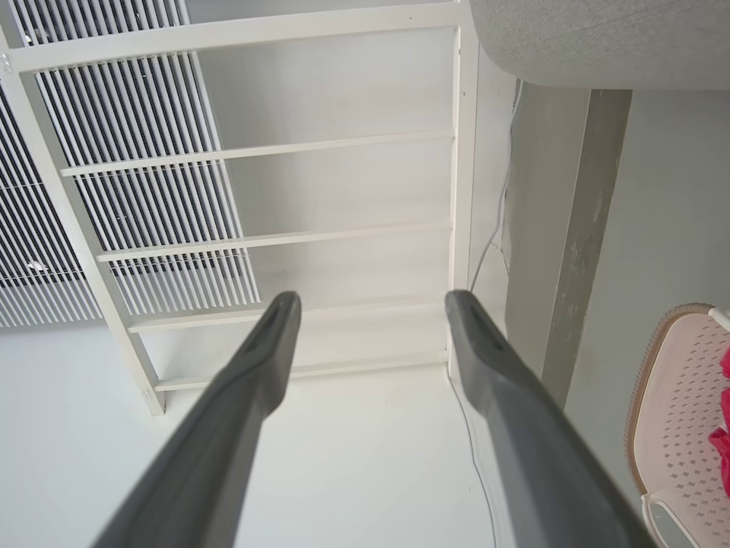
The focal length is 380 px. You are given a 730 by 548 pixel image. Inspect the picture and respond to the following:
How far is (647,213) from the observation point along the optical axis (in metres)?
0.585

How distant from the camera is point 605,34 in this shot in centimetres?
22.1

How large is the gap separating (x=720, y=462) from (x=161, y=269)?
1.093 meters

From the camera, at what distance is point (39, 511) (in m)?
0.956

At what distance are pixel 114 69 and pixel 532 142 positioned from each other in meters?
0.872

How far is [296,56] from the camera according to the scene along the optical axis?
88.7 centimetres

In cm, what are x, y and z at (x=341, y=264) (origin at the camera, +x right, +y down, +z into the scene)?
(-6.4, -3.1, 112.2)

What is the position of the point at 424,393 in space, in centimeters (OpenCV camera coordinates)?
(16.9, 32.9, 102.4)

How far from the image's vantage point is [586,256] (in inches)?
28.45

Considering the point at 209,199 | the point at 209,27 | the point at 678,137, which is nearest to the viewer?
the point at 678,137

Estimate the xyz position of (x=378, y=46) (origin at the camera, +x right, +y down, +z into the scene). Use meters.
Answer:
(0.035, -0.551, 0.881)

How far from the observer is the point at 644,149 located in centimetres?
57.6

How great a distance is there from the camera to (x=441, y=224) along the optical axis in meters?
0.834

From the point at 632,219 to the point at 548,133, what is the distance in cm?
23.7

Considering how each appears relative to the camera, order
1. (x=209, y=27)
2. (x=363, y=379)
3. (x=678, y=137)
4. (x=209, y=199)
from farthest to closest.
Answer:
1. (x=363, y=379)
2. (x=209, y=199)
3. (x=209, y=27)
4. (x=678, y=137)

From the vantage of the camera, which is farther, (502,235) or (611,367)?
(502,235)

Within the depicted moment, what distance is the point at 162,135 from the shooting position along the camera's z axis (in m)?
0.757

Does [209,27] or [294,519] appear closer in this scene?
[209,27]

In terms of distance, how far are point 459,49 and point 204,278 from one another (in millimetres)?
767

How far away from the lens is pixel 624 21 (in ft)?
0.647

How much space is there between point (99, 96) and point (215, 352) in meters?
0.690

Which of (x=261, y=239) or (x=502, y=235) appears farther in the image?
(x=502, y=235)

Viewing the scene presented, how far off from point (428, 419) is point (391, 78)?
896 millimetres
